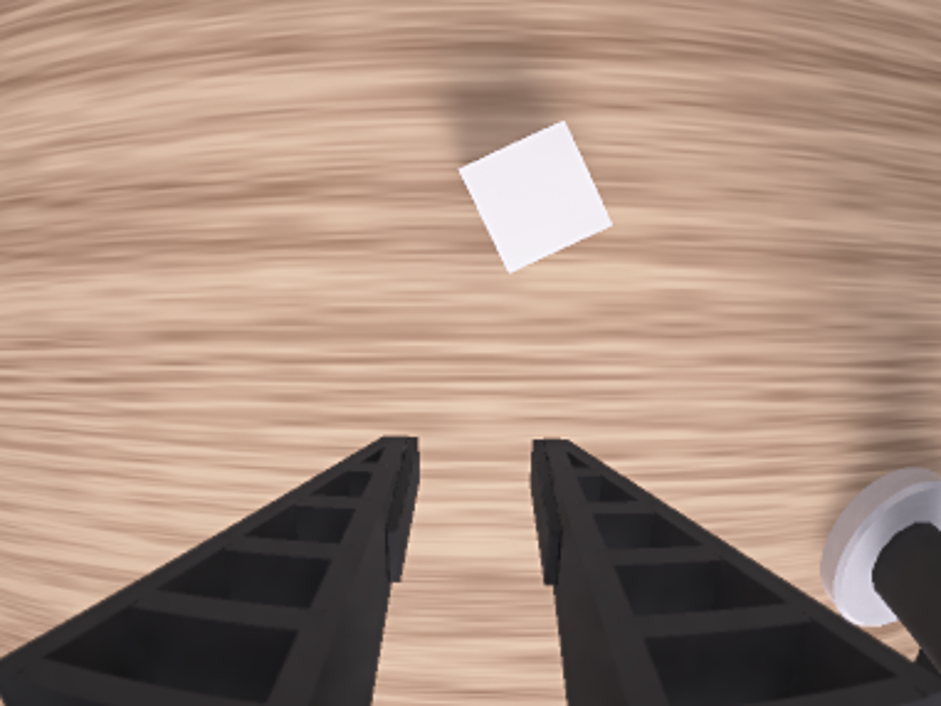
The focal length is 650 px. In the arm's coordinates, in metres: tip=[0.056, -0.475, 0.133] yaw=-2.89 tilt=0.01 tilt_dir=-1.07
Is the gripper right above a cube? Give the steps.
Cube: pixel (534, 196)
Where the gripper would land: (479, 307)
Offset right in the image ≈ 0.018 m
Offset up in the image ≈ 0.046 m
Image right, in the arm's axes = (cos(yaw), sin(yaw)) = (cos(-2.89), sin(-2.89)) = (-0.969, -0.249)
Image up, in the arm's axes = (-sin(yaw), cos(yaw)) = (0.249, -0.969)
Move = offset right · image right + offset up · image up = 0.018 · (-0.969, -0.249) + 0.046 · (0.249, -0.969) = (-0.006, -0.049) m
Goal = tip + move = (0.056, -0.475) + (-0.006, -0.049) = (0.050, -0.524) m
Distance to move = √((-0.006)² + (-0.049)²) = 0.049 m
Lined up (within 0.02 m)? 0.049 ≥ 0.02, so no
